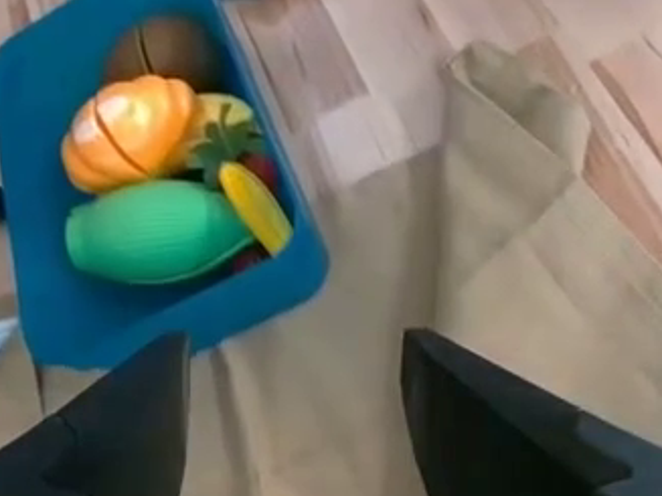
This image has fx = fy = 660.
Let me know the depth of the yellow banana at <250, 205>. Answer in a sentence.
In this image, the depth of the yellow banana at <250, 205> is roughly 0.278 m.

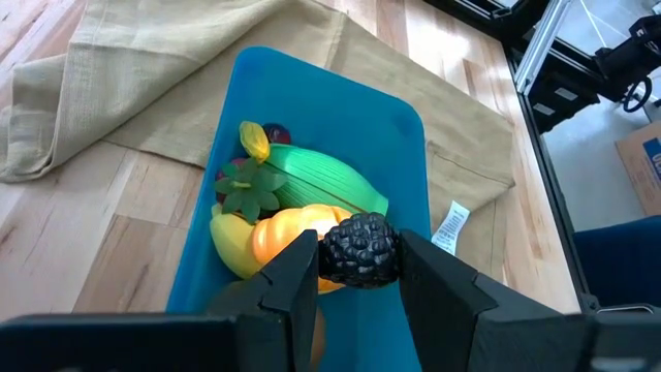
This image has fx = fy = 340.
Let me know the depth of the surface at <273, 297>. Answer in a sentence.
In this image, the depth of the surface at <273, 297> is roughly 0.063 m.

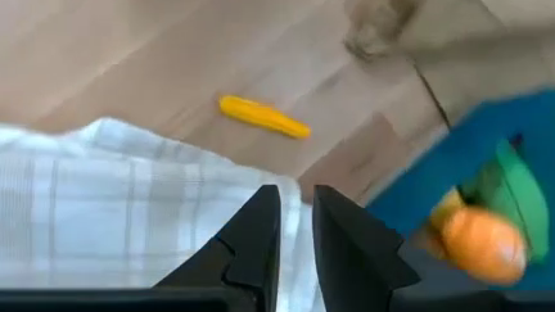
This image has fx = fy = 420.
Let me know the depth of the tupperware at <546, 177>. Answer in a sentence.
In this image, the depth of the tupperware at <546, 177> is roughly 0.342 m.

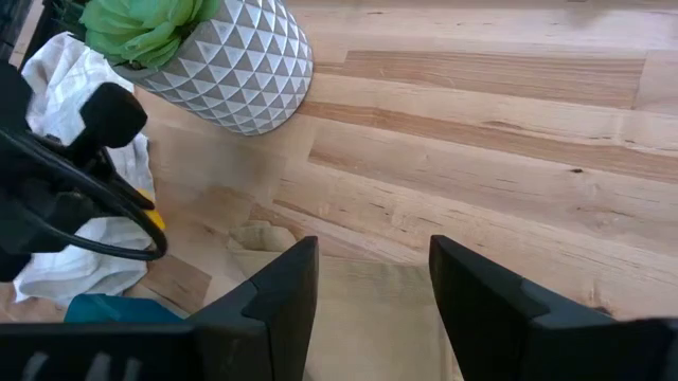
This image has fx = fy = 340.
Let me know the depth of the white patterned planter at <229, 69>. Answer in a sentence.
In this image, the depth of the white patterned planter at <229, 69> is roughly 0.254 m.

